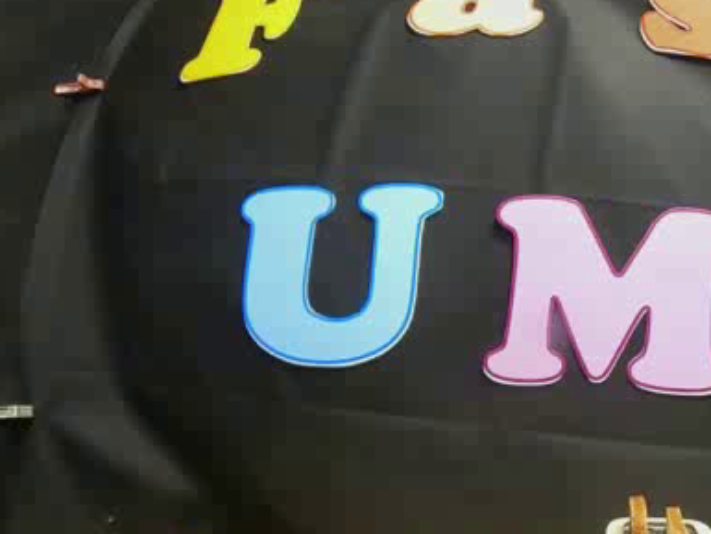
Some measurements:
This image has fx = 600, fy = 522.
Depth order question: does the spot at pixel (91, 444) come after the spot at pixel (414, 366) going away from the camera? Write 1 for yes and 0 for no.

1

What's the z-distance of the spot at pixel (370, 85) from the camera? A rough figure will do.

~981 millimeters.

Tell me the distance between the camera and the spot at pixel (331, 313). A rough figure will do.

~905 millimeters.

